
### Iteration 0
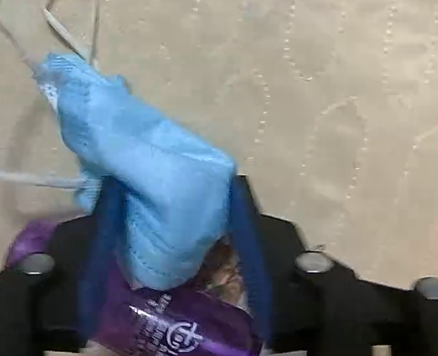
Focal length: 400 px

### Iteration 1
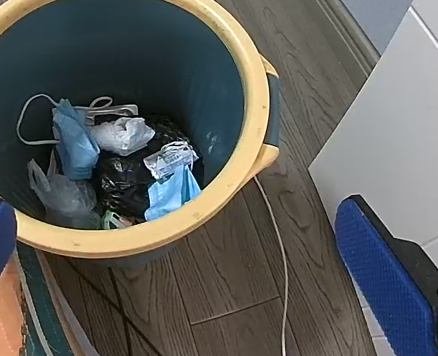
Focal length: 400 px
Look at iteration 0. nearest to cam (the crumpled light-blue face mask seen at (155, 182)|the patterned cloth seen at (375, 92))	the crumpled light-blue face mask
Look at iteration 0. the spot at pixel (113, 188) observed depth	11.1 centimeters
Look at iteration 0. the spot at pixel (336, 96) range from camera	13.5 centimeters
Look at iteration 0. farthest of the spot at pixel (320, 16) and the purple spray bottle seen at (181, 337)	the spot at pixel (320, 16)
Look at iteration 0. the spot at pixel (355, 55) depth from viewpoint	13.3 centimeters
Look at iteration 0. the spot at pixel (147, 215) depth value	11.2 centimeters
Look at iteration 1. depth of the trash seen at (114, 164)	42.0 centimeters
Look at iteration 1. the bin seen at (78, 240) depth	23.1 centimeters
